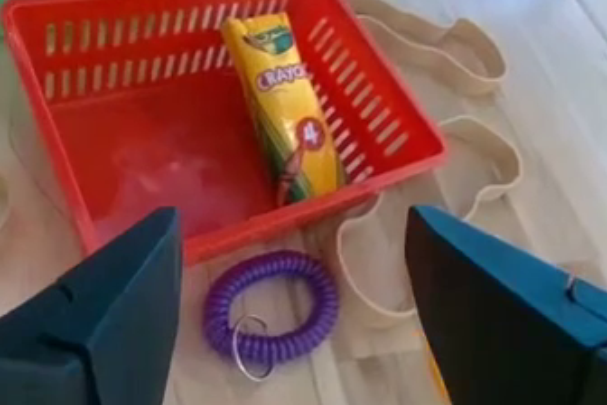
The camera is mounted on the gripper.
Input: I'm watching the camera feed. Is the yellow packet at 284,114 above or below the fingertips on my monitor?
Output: above
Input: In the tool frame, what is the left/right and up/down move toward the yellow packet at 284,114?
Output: 0.4 centimeters to the right, then 3.0 centimeters down
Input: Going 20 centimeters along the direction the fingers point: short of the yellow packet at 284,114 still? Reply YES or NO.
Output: NO
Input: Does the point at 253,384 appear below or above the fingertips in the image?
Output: below
